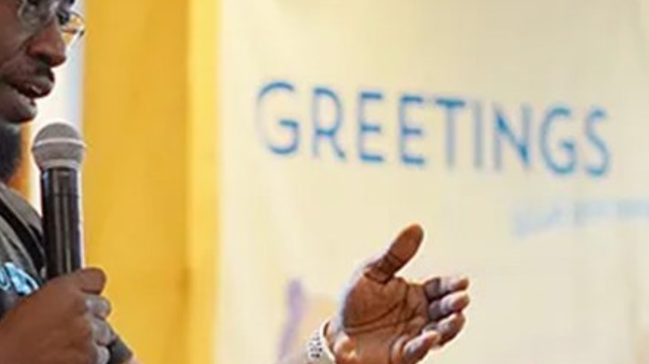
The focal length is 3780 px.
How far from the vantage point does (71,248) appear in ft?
10.5

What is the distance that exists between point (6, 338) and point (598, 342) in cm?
455

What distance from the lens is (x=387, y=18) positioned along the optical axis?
6.71 m

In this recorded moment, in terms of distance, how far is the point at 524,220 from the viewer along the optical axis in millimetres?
7110

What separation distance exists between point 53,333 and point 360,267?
63 centimetres

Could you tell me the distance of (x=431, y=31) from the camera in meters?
6.84

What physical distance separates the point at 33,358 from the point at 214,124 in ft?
10.9

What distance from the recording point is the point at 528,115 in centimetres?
716

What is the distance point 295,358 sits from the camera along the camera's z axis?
3.54 meters

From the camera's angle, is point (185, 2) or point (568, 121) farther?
point (568, 121)

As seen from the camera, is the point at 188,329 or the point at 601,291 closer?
the point at 188,329

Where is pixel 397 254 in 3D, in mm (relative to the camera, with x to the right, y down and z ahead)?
(65, 65, 3383)

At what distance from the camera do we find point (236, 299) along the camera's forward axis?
246 inches

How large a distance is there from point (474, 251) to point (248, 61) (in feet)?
2.80

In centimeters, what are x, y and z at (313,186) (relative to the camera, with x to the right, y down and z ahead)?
(-2, 1, 647)

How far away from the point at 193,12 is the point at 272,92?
274 mm

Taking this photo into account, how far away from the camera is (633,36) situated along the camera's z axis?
7.54 metres

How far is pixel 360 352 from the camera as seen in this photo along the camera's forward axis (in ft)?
11.3

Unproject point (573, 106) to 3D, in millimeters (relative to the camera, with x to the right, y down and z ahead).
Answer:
(479, -145, 7315)

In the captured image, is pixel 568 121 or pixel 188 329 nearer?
pixel 188 329

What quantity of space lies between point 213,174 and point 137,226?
164 millimetres
